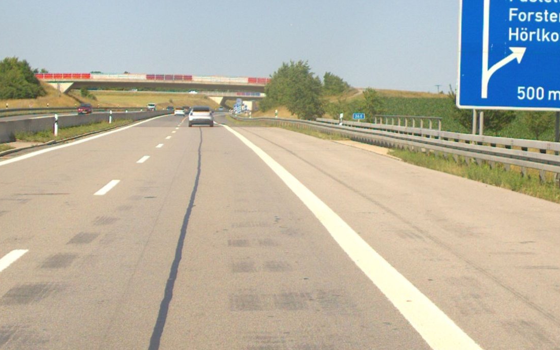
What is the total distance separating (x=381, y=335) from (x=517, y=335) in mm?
931

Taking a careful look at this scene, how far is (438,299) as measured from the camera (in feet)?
46.4

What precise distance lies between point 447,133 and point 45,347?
4006 cm

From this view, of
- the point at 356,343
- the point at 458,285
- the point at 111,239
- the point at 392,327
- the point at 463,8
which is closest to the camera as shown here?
the point at 356,343

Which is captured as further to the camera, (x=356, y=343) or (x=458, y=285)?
(x=458, y=285)

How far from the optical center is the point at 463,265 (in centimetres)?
1743

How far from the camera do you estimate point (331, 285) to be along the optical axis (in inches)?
606

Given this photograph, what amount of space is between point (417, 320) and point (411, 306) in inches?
49.6

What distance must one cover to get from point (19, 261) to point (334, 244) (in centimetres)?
395

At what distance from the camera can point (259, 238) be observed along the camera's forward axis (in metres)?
20.7

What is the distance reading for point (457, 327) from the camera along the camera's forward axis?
12713 mm

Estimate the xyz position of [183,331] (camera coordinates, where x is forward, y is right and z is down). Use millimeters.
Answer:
(12149, -665, 1075)

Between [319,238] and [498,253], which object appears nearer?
[498,253]

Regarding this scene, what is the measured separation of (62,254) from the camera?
18526mm

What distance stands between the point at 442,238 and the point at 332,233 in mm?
1589

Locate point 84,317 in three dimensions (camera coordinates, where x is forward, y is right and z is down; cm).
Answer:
(1294, -144, 104)

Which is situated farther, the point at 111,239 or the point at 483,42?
the point at 483,42

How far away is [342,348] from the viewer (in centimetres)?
1144

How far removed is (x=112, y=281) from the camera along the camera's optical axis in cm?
1557

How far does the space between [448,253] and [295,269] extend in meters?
2.63

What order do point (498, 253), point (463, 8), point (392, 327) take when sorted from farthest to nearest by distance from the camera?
1. point (463, 8)
2. point (498, 253)
3. point (392, 327)

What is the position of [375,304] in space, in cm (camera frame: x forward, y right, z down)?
(1394, 75, 102)

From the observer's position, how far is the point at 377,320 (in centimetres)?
1286
